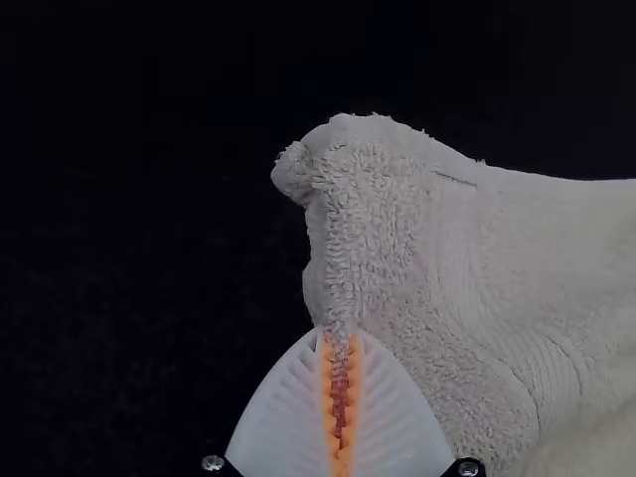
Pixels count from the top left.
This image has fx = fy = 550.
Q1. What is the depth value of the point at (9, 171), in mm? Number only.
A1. 209

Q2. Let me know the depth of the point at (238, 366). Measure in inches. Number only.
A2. 7.5

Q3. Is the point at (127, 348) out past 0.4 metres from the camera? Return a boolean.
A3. False

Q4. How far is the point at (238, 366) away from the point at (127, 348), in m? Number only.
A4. 0.043

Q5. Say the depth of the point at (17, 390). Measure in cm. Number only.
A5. 16.5

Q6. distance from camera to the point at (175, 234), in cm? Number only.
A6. 21.1

